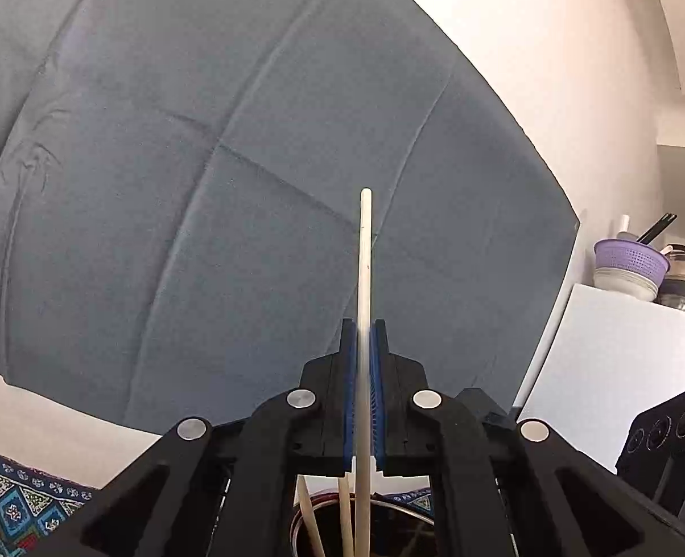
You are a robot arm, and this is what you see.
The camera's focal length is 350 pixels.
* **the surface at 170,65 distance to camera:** 243 mm
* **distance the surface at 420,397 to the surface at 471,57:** 520 mm
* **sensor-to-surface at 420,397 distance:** 83 mm
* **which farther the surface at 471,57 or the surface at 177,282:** the surface at 471,57
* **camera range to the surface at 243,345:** 353 mm
